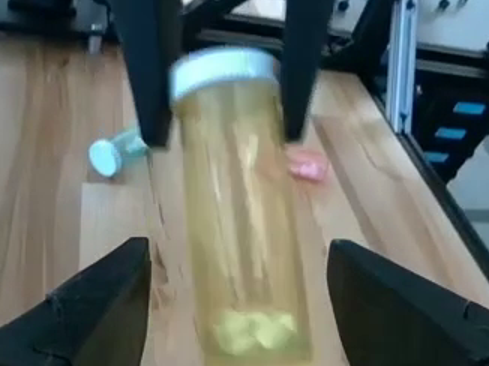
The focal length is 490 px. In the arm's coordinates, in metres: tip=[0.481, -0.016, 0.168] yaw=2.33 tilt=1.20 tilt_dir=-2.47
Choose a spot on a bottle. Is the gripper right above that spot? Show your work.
Bottle: pixel (242, 228)
Going straight down, the gripper lands at: (249, 262)
Error right in the image: about -0.005 m
Error up in the image: about -0.001 m
Image right, in the arm's axes = (cos(yaw), sin(yaw)) = (cos(2.33), sin(2.33)) = (-0.688, 0.725)
Image up, in the arm's axes = (-sin(yaw), cos(yaw)) = (-0.725, -0.688)
Move = error right * image right + error up * image up = -0.005 * (-0.688, 0.725) + (-0.001) * (-0.725, -0.688) = (0.004, -0.003) m
Goal = tip + move = (0.481, -0.016) + (0.004, -0.003) = (0.485, -0.019) m
Distance to move = sqrt(0.004^2 + (-0.003)^2) = 0.005 m
Lined up (within 0.02 m)? 0.005 < 0.02, so yes
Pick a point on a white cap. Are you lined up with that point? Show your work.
White cap: pixel (105, 159)
Going straight down, the gripper lands at: (249, 262)
Error right in the image: about -0.051 m
Error up in the image: about 0.206 m
Image right, in the arm's axes = (cos(yaw), sin(yaw)) = (cos(2.33), sin(2.33)) = (-0.688, 0.725)
Image up, in the arm's axes = (-sin(yaw), cos(yaw)) = (-0.725, -0.688)
Move = error right * image right + error up * image up = -0.051 * (-0.688, 0.725) + 0.206 * (-0.725, -0.688) = (-0.114, -0.179) m
Goal = tip + move = (0.481, -0.016) + (-0.114, -0.179) = (0.367, -0.195) m
Distance to move = sqrt((-0.114)^2 + (-0.179)^2) = 0.212 m
Lined up (within 0.02 m)? 0.212 >= 0.02, so no
